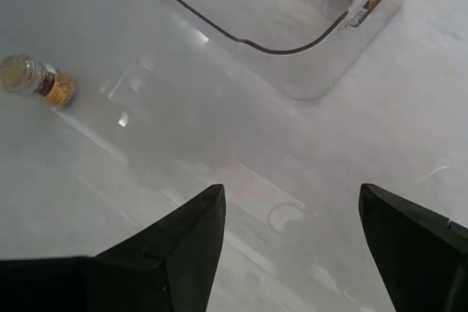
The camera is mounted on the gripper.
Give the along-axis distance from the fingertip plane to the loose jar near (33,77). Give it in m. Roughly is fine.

Ignoring sideways offset, the loose jar near (33,77) is ahead of the fingertips along the gripper's axis by 0.20 m.

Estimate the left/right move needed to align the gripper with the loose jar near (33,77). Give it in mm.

Laterally, the loose jar near (33,77) lies away from the gripper tips by 238 mm left.

